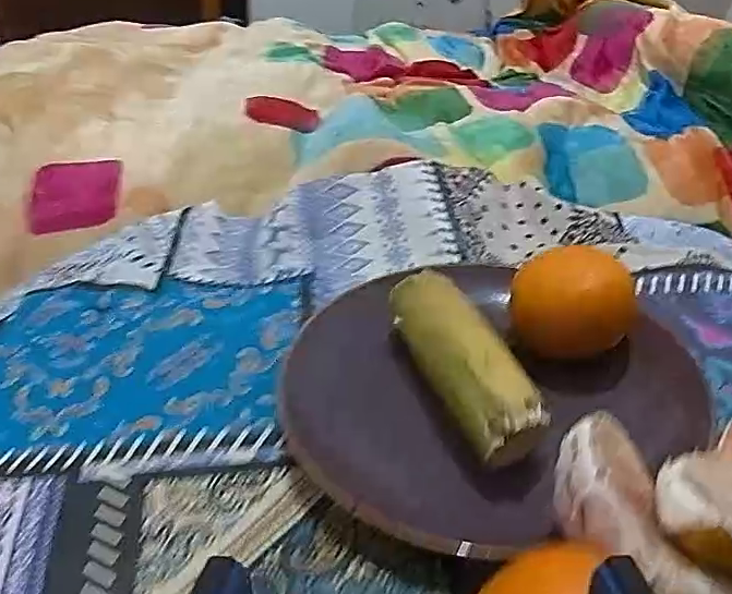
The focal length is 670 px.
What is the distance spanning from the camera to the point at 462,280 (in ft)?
1.202

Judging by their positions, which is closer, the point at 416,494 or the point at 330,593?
the point at 330,593

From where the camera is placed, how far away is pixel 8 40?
7.638ft

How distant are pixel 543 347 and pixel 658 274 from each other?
0.133 m

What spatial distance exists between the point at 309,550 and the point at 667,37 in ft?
2.761

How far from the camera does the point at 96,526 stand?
0.823 ft

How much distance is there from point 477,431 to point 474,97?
60.3 centimetres

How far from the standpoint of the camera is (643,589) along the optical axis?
9.3 cm

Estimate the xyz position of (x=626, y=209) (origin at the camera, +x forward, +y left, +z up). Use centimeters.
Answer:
(62.0, -25.2, 9.1)

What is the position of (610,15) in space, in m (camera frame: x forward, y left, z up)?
(0.941, -0.368, 0.455)

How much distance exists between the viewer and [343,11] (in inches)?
78.59

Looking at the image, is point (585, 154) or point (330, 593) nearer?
point (330, 593)

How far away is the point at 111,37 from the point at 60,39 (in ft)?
0.274

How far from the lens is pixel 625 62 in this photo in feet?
2.871

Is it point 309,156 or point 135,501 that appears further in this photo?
point 309,156

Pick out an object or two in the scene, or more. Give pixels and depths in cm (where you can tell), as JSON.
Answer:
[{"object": "dark purple plate", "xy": [357, 427], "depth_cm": 28.3}, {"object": "orange", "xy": [572, 302], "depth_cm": 29.8}, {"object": "colourful quilt", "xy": [422, 133]}]

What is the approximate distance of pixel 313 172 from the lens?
560mm

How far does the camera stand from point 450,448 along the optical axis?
10.85 inches
